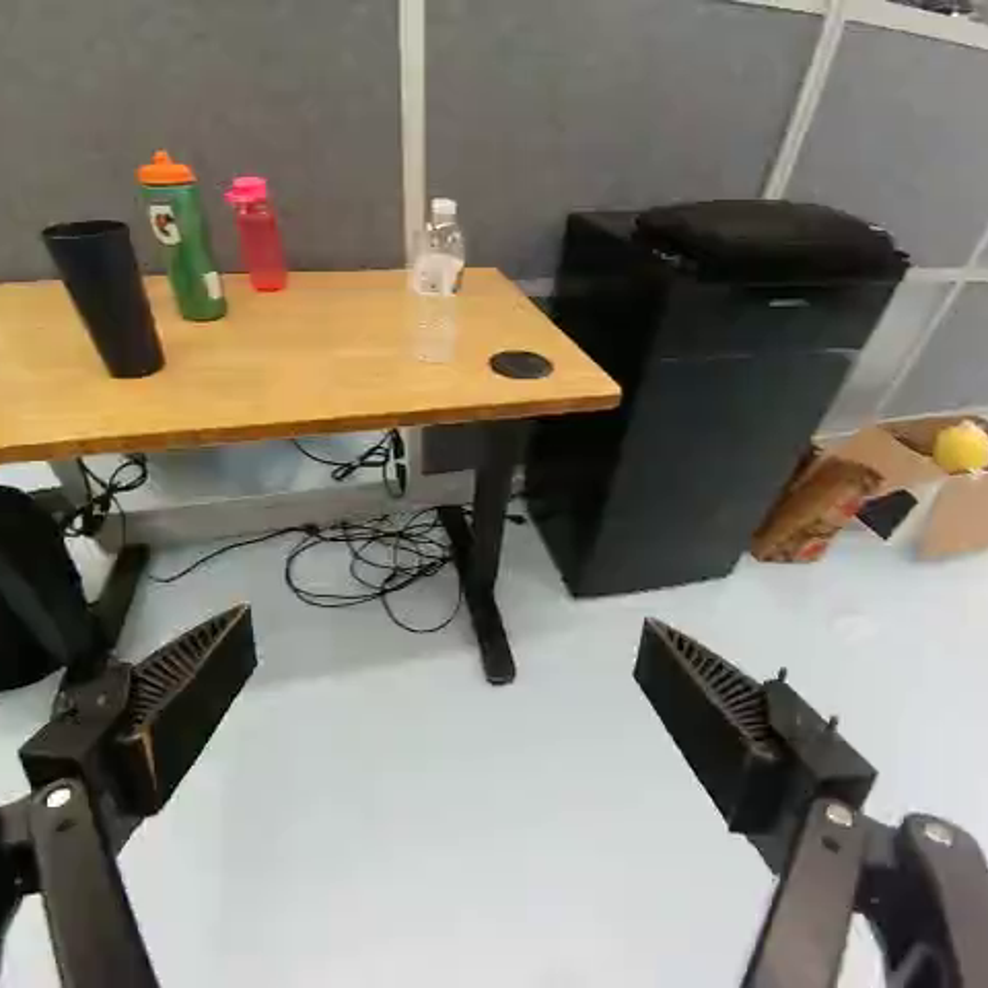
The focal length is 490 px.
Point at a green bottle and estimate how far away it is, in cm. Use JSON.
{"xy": [167, 180], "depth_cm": 67.4}
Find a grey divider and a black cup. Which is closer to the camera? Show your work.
Grey divider: pixel (36, 103), depth ~ 78.9 cm
Black cup: pixel (93, 258), depth ~ 54.4 cm
Compare the depths: 54.4 < 78.9
Closer: black cup
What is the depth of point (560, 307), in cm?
117.1
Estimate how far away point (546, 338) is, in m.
0.797
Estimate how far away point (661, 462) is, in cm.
101.2
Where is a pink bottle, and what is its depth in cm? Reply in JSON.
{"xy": [258, 231], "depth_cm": 85.5}
